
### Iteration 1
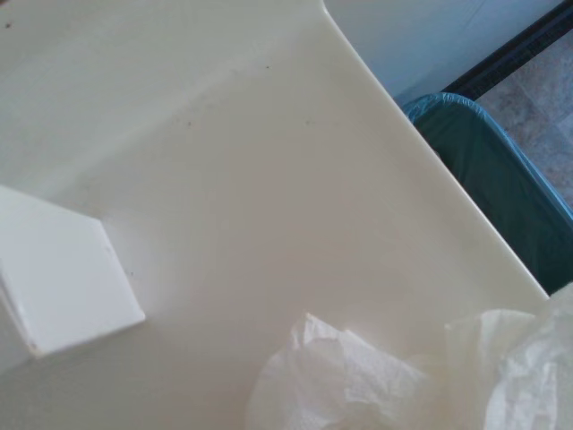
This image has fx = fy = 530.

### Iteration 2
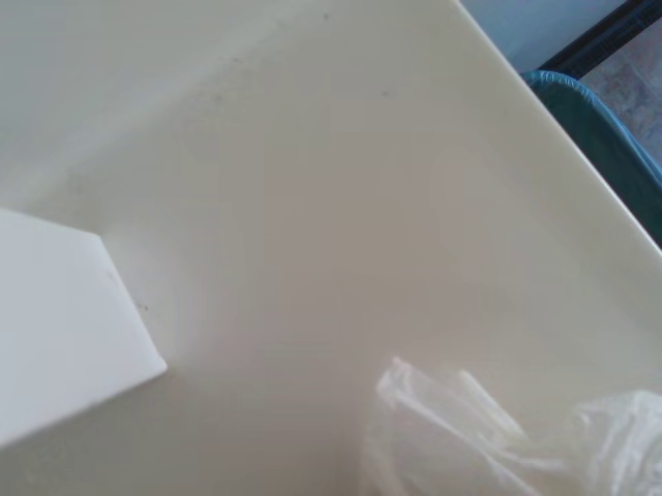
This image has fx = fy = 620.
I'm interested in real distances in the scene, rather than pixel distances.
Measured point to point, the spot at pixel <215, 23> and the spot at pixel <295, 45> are 2cm apart.
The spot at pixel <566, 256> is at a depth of 16cm.
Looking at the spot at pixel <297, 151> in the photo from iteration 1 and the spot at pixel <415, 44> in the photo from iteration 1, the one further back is the spot at pixel <415, 44> in the photo from iteration 1.
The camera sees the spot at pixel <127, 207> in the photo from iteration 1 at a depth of 19cm.
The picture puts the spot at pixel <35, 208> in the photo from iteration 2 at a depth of 16cm.
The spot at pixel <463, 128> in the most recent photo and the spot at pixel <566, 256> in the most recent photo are 4cm apart.
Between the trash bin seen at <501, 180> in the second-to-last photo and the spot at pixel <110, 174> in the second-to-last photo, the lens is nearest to the spot at pixel <110, 174> in the second-to-last photo.
